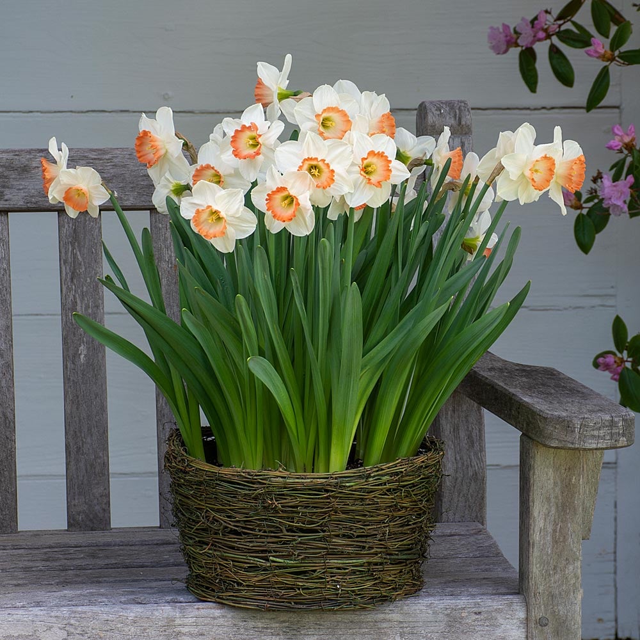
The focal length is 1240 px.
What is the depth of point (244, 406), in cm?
151.7
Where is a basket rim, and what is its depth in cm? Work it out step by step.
Position in the image: (309, 477)
Edges: (165, 463), (440, 457)
Apparent span = √((440 − 165)² + (463 − 457)²) = 275 px
Actual span ≈ 32.5 cm
Depth = focal length × actual span ÷ apparent span = 1240 × 32.5 ÷ 275 = 146.5 cm
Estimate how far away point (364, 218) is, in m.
1.515
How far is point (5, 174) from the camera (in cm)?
200.2
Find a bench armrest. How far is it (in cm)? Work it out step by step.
Position in the image: (548, 406)
Edges: (468, 375), (633, 438)
Apparent span = √((633 − 468)² + (438 − 375)²) = 177 px
Actual span ≈ 22.2 cm
Depth = focal length × actual span ÷ apparent span = 1240 × 22.2 ÷ 177 = 155.5 cm
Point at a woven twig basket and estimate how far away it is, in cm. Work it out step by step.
Position in the image: (304, 530)
Edges: (180, 532), (431, 530)
Apparent span = √((431 − 180)² + (532 − 530)²) = 251 px
Actual span ≈ 29.9 cm
Depth = focal length × actual span ÷ apparent span = 1240 × 29.9 ÷ 251 = 147.7 cm
